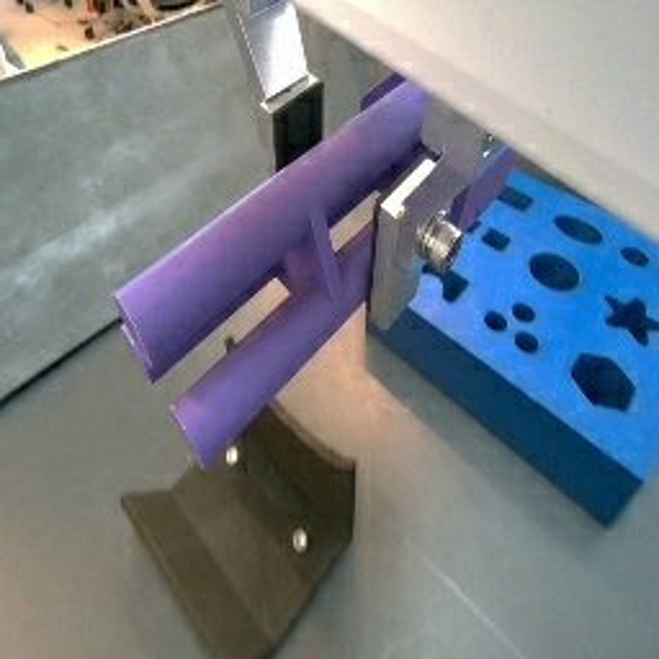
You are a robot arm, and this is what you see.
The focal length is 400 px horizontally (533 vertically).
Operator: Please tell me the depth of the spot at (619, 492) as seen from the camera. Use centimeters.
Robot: 26.6cm, roughly.
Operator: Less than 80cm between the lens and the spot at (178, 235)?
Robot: yes
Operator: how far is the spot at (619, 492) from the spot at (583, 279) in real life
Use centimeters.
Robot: Around 15.0cm, point to point.
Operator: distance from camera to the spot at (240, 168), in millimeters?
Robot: It's roughly 498mm from the lens.
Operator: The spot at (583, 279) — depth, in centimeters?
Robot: The camera is 35.5cm from the spot at (583, 279).
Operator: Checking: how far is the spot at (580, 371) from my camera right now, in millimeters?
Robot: About 318mm from the camera.
